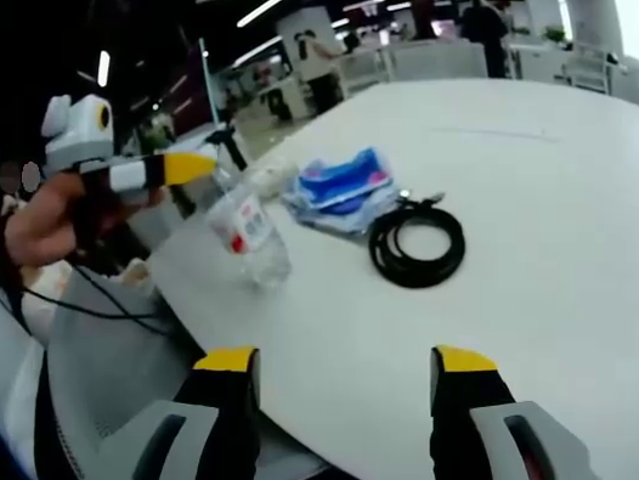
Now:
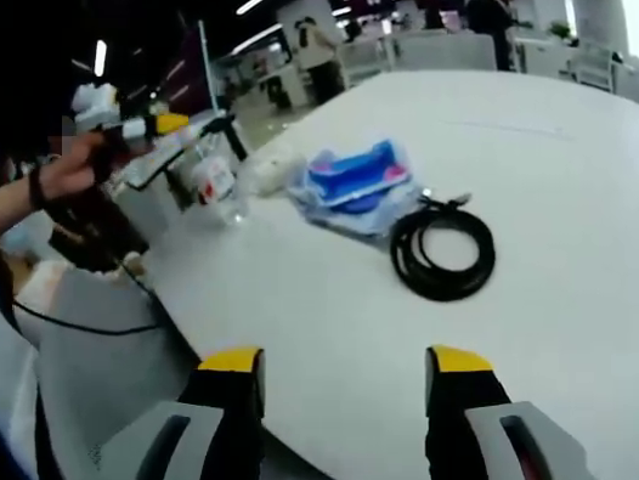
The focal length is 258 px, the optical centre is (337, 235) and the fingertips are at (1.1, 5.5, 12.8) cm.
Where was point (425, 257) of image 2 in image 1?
[400, 249]
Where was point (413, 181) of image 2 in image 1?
[393, 184]
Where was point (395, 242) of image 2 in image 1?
[373, 238]
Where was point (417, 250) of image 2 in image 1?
[392, 244]
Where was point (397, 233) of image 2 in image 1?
[376, 230]
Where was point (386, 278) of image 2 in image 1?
[365, 270]
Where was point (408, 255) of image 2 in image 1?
[385, 249]
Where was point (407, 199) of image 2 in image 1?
[386, 200]
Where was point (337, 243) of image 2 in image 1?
[323, 241]
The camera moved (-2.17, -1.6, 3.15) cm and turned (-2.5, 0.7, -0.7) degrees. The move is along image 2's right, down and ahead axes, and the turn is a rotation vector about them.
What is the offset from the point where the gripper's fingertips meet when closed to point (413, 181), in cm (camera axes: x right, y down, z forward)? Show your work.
In image 1: (393, 184)
Lens distortion: too large to triangulate
Estimated depth ~ 32.1 cm
Right of the camera ~ 10.0 cm
Down from the camera ~ -7.0 cm
Offset = (right, down, depth) - fingertips = (10.0, -7.0, 32.1) - (1.1, 5.5, 12.8) = (8.9, -12.5, 19.3) cm
Between the fingers? no
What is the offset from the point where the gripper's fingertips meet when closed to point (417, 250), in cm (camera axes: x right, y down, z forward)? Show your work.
In image 1: (392, 244)
Lens distortion: small
Without the rotation = (392, 244) rotated by (2.5, -0.7, 0.7) degrees = (389, 233)
Disparity in x = 389 - 417 = -28 px
Pixels from centre = 389 - 337 = 52 px
Depth = (focal length * move right - pixels from centre * move ahead) / disparity = (258 * (-2.17) - 52 * 3.15) / (-28) = (-559.86 - 163.8) / (-28) = -723.66 / (-28) = 25.8 cm
Right of the camera ~ 8.3 cm
Down from the camera ~ 1.6 cm
Offset = (right, down, depth) - fingertips = (8.3, 1.6, 25.8) - (1.1, 5.5, 12.8) = (7.2, -3.9, 13.0) cm
Between the fingers? no
